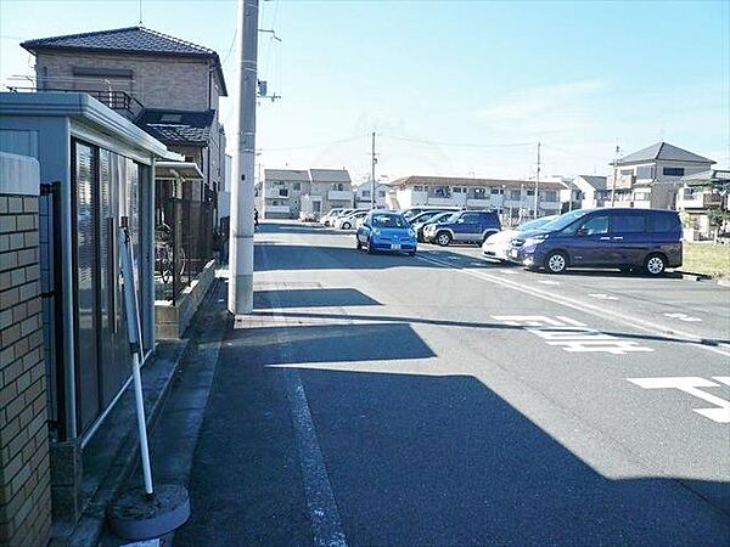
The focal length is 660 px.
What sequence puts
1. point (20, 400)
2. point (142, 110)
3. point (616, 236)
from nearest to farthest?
1. point (20, 400)
2. point (616, 236)
3. point (142, 110)

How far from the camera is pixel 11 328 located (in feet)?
8.72

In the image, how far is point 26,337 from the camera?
283cm

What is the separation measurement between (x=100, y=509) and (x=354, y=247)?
24.1 m

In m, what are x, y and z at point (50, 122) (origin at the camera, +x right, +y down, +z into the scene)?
(-1.69, -0.81, 3.54)

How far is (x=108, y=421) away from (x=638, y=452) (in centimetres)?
391

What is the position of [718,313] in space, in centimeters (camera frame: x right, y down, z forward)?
(657, 74, 1223)

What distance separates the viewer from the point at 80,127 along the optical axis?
3.93 meters

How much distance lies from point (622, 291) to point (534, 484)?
1181 cm

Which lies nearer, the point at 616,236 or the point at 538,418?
the point at 538,418

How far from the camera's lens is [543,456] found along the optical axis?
15.6 ft

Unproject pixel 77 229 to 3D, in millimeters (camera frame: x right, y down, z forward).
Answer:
(-1673, -258, 3824)

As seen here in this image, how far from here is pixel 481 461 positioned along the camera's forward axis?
15.2 ft

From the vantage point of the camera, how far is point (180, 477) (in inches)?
169

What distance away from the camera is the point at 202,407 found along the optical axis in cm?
579

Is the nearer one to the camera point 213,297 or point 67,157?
point 67,157

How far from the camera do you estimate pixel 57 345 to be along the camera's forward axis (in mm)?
3529

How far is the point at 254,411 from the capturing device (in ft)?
18.7

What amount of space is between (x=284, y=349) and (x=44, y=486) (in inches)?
202

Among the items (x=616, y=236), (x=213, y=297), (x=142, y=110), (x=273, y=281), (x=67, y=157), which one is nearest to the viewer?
(x=67, y=157)

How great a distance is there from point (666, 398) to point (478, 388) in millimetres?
1797

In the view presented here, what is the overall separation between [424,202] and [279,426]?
7409 cm

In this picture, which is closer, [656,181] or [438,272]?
[438,272]
